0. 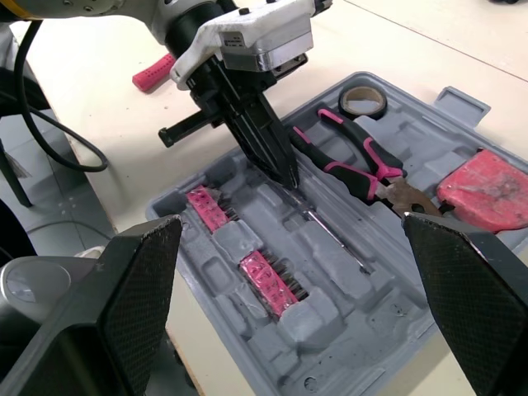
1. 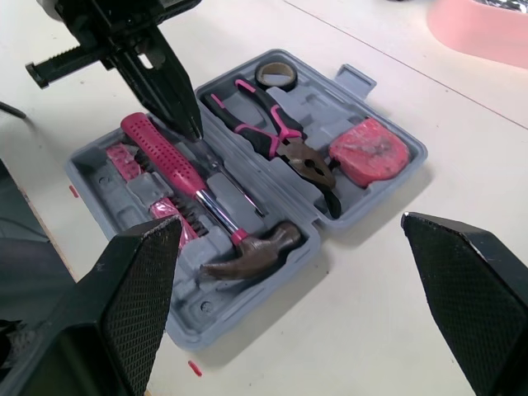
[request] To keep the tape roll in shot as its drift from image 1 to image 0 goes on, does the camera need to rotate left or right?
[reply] Right
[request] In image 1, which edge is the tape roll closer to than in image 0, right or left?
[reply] Left
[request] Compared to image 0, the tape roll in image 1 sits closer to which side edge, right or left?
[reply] Left
